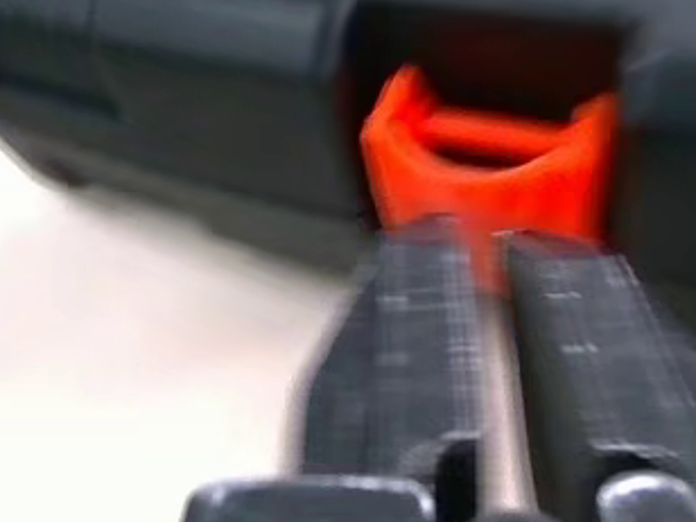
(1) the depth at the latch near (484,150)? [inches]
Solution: I'd say 4.4 in.
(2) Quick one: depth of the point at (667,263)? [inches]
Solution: I'd estimate 4.4 in.
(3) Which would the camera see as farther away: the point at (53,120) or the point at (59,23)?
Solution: Probably the point at (53,120).
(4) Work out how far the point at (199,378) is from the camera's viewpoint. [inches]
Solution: It's about 6.1 in away.
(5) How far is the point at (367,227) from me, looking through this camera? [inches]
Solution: 5.2 in or so.
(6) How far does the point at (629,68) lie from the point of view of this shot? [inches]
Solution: Looks like 3.8 in.
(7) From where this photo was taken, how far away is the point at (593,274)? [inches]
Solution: Estimated at 3.3 in.
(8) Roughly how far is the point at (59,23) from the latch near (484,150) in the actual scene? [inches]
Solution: My estimate is 2.5 in.
